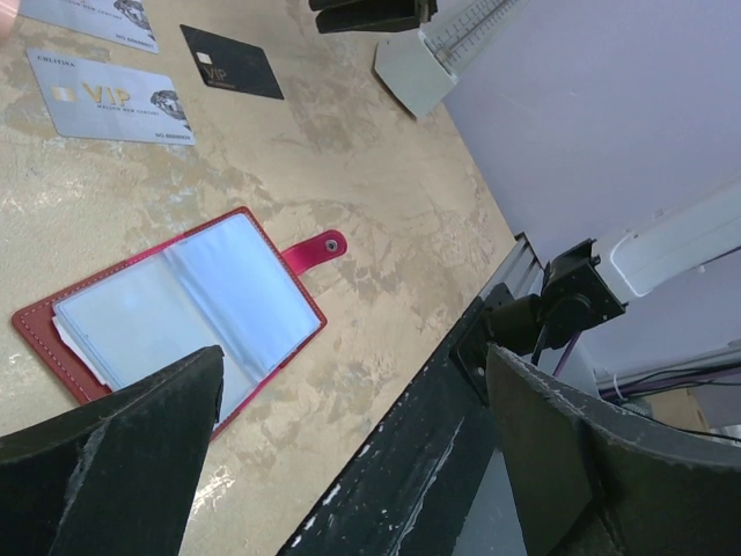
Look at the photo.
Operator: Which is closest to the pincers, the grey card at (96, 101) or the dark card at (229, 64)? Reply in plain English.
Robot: The grey card sits closer.
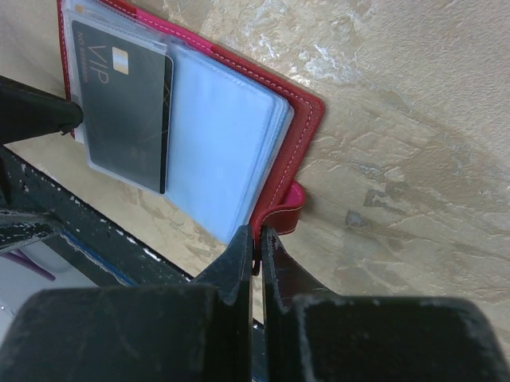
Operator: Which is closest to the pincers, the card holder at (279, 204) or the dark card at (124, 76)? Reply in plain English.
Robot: The card holder sits closer.
